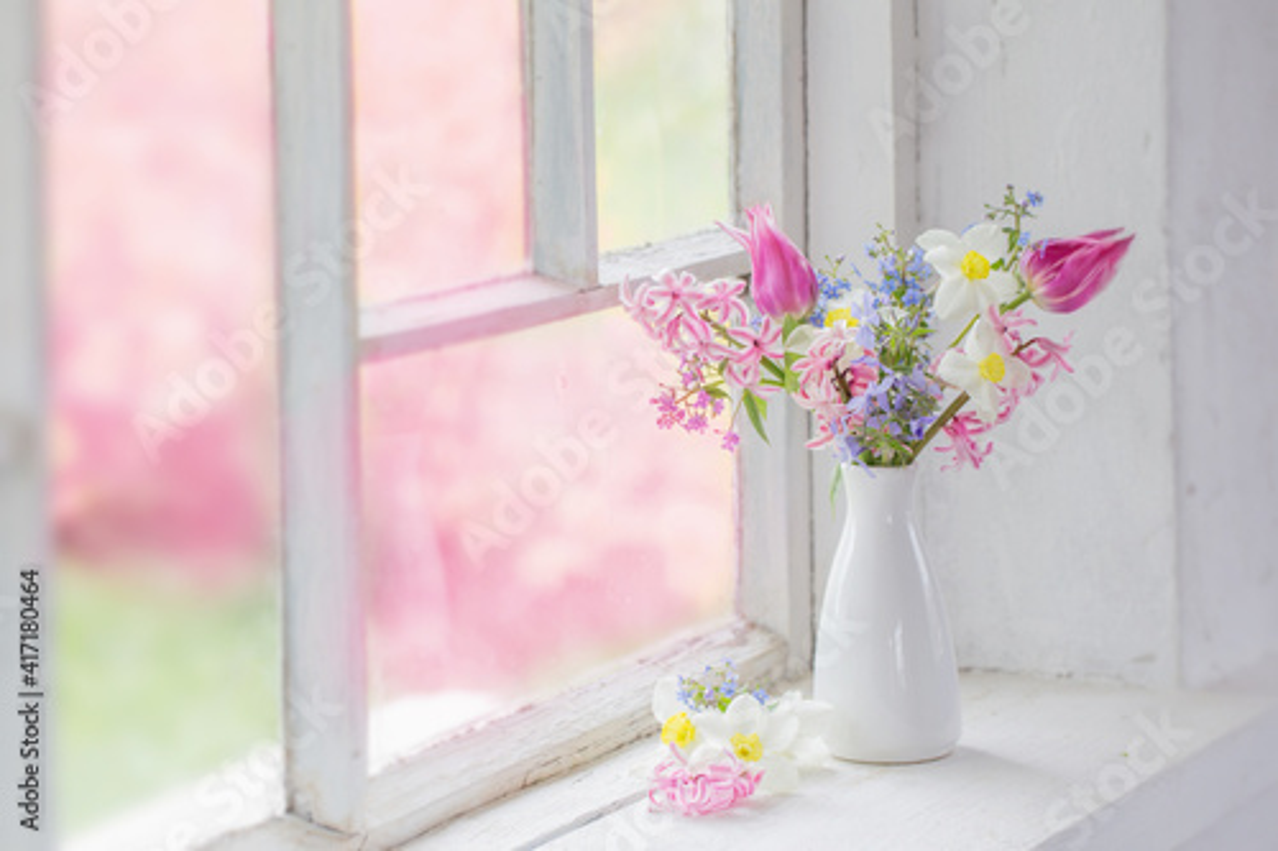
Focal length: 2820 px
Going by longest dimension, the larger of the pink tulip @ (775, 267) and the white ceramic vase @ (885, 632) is the white ceramic vase.
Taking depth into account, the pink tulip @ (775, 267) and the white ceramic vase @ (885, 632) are 21 cm apart.
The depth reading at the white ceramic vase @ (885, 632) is 150 cm.
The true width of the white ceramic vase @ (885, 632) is 7 cm.
